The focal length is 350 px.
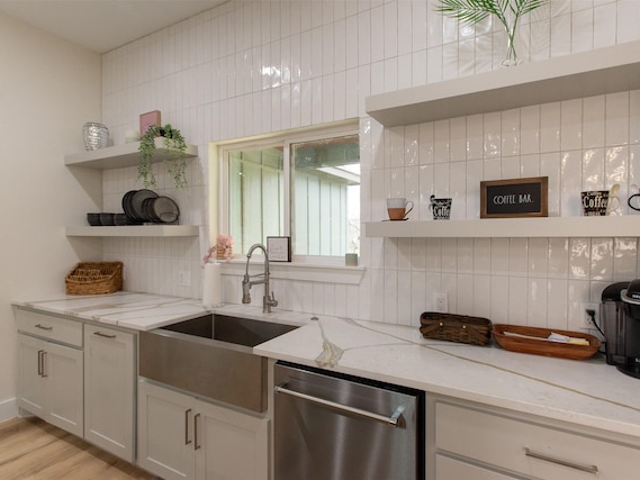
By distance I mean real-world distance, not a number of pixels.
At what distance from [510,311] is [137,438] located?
6.44ft

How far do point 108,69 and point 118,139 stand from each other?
0.63 metres

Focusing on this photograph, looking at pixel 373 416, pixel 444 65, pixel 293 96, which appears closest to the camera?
pixel 373 416

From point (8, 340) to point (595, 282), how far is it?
3.50 m

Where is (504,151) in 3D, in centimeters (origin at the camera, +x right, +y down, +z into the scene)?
(82, -40, 151)

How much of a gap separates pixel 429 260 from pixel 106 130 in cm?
270

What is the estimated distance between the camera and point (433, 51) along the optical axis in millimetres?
1669

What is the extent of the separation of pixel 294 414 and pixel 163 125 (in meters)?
2.28

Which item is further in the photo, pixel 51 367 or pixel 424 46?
pixel 51 367

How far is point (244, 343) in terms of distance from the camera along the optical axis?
205cm

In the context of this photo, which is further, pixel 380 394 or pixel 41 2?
pixel 41 2

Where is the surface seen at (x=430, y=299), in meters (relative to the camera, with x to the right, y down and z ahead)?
(0.55, 0.29, 1.68)

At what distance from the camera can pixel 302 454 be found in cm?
132

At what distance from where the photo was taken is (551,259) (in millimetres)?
1424

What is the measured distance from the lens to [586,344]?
1233mm

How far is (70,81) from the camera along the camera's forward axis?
2.87 m

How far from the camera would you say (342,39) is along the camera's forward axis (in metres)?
1.91

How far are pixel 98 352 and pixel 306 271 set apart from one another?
4.08ft

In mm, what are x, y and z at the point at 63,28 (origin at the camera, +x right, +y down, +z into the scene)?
(-1914, -1584, 2685)

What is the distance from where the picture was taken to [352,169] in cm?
205

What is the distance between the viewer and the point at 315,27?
6.58 ft

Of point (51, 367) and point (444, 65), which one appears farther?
point (51, 367)

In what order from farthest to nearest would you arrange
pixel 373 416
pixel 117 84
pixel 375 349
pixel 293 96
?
1. pixel 117 84
2. pixel 293 96
3. pixel 375 349
4. pixel 373 416
